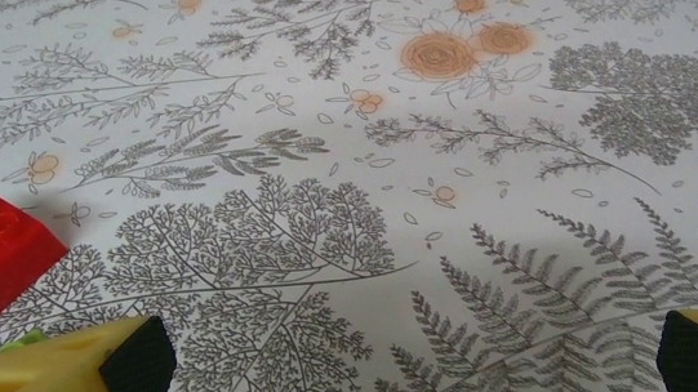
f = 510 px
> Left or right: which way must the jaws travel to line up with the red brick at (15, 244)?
Left
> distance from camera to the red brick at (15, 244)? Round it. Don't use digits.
Seventeen centimetres
